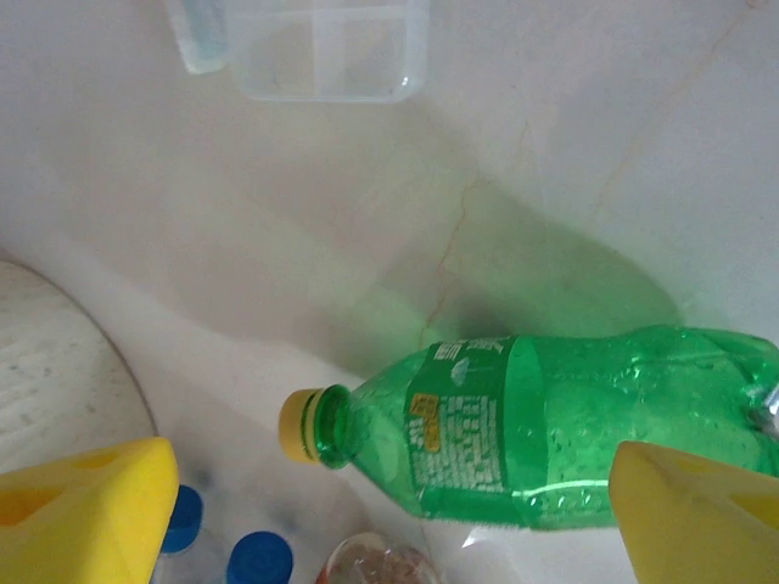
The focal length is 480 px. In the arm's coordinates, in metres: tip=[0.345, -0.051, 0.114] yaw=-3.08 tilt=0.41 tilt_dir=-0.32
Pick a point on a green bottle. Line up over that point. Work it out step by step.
Green bottle: at (488, 431)
Going straight down, the gripper lands at: (474, 333)
Gap right in the image ≈ 0.011 m
Gap up in the image ≈ -0.017 m
Image right, in the arm's axes = (cos(yaw), sin(yaw)) = (cos(-3.08), sin(-3.08)) = (-0.998, -0.062)
Image up, in the arm's axes = (-sin(yaw), cos(yaw)) = (0.062, -0.998)
Move = gap right * image right + gap up * image up = 0.011 * (-0.998, -0.062) + (-0.017) * (0.062, -0.998) = (-0.012, 0.016) m
New position = tip + move = (0.345, -0.051) + (-0.012, 0.016) = (0.333, -0.035) m
Length of the move = sqrt((-0.012)^2 + 0.016^2) = 0.02000 m
Lined up before the move (within 0.02 m)? 0.02000 >= 0.02, so no
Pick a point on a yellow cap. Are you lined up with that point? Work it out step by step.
Yellow cap: at (296, 419)
Going straight down, the gripper lands at: (474, 333)
Gap right in the image ≈ -0.064 m
Gap up in the image ≈ -0.041 m
Image right, in the arm's axes = (cos(yaw), sin(yaw)) = (cos(-3.08), sin(-3.08)) = (-0.998, -0.062)
Image up, in the arm's axes = (-sin(yaw), cos(yaw)) = (0.062, -0.998)
Move = gap right * image right + gap up * image up = -0.064 * (-0.998, -0.062) + (-0.041) * (0.062, -0.998) = (0.061, 0.045) m
New position = tip + move = (0.345, -0.051) + (0.061, 0.045) = (0.406, -0.006) m
Length of the move = sqrt(0.061^2 + 0.045^2) = 0.076 m
Lined up (within 0.02 m)? 0.076 >= 0.02, so no
